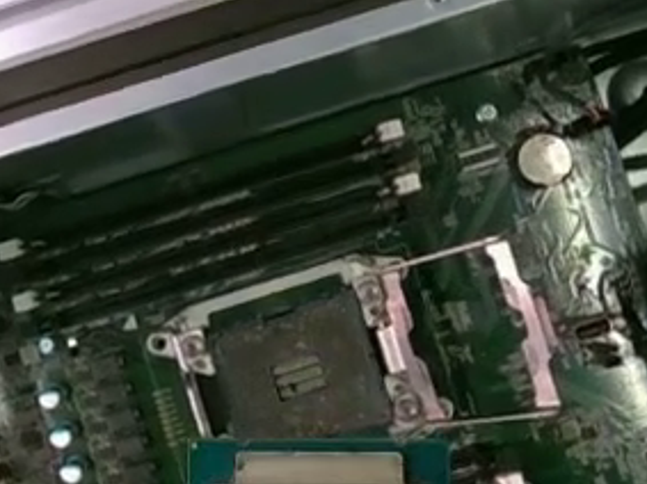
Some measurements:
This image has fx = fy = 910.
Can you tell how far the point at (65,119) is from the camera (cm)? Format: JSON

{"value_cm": 19.7}

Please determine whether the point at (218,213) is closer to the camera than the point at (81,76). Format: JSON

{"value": false}

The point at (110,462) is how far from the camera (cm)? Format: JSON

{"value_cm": 34.1}

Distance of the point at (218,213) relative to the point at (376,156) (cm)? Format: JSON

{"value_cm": 6.4}

